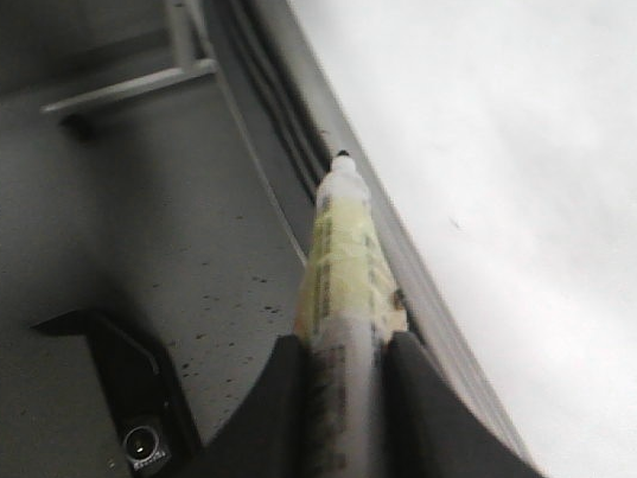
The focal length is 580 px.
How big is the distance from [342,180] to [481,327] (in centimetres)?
16.0

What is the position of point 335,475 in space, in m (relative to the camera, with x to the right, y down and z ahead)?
(0.002, 0.034, 0.085)

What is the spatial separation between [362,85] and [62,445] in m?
0.622

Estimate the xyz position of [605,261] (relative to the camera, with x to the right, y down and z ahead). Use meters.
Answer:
(0.124, 0.010, 0.246)

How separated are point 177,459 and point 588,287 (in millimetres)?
776

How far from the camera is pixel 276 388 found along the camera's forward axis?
92mm

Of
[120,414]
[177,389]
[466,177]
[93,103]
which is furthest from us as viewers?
[93,103]

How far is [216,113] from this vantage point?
124.7 centimetres

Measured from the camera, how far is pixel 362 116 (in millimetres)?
321

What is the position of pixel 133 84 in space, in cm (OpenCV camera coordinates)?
(-38.3, -32.0, 122.2)

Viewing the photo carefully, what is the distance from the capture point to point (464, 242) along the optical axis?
287 millimetres

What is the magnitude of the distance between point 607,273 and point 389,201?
0.376 ft

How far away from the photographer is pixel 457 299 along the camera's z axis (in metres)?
0.293

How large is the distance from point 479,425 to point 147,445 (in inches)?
33.88

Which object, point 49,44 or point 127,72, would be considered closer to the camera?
point 49,44

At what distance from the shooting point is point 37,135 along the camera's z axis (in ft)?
3.967

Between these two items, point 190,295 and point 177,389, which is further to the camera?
point 190,295

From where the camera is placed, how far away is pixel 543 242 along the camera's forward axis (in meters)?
0.262

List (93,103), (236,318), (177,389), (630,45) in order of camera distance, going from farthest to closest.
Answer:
(93,103) → (236,318) → (177,389) → (630,45)

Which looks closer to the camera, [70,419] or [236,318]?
[70,419]

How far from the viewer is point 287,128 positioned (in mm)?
527

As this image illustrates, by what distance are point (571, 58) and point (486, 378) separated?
0.509 ft

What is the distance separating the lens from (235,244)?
1170mm
